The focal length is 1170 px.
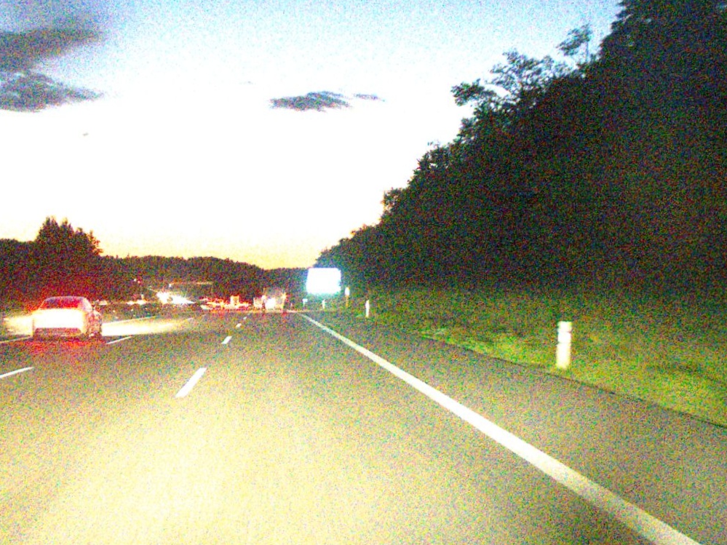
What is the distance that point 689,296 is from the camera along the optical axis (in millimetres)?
31377

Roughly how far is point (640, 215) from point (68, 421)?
34.4m

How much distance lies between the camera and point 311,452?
1140 centimetres

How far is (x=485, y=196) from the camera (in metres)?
72.6

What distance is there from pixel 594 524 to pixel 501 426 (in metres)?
5.89

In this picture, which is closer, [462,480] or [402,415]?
[462,480]

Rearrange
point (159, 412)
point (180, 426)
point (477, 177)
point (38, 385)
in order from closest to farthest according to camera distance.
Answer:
point (180, 426), point (159, 412), point (38, 385), point (477, 177)

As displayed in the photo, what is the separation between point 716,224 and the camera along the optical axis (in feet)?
108

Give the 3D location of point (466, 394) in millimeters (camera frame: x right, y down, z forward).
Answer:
(1594, 1808, 18414)

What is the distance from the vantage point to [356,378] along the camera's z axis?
21.0 meters

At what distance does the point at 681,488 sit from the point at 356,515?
3.04m

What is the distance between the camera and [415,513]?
832 centimetres

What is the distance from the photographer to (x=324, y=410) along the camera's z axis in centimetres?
1529

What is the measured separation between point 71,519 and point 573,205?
45.4m

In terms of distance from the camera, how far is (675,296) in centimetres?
3207

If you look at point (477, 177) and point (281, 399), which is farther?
point (477, 177)

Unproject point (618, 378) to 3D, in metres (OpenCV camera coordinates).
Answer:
(4.43, 1.77, 20.81)

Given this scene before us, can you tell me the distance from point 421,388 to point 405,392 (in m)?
0.64

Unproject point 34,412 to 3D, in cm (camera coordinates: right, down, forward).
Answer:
(-417, 169, 1466)

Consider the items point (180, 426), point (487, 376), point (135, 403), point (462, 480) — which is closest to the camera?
point (462, 480)

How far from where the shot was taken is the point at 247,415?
14.6 metres

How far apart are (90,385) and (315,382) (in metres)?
3.81

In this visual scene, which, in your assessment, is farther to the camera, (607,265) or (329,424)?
(607,265)
